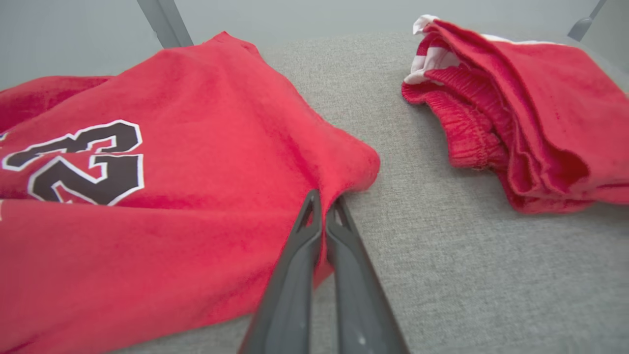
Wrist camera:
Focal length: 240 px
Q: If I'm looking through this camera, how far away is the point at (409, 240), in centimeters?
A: That's 12.7cm.
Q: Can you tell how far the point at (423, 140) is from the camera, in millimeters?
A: The point at (423, 140) sits about 165mm away.
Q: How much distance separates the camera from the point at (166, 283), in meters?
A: About 0.114m from the camera.
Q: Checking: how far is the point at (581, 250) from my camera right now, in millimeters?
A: About 119mm.
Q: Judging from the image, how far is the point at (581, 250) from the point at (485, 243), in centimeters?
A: Close to 5.1cm.
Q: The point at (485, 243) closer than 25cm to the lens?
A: yes
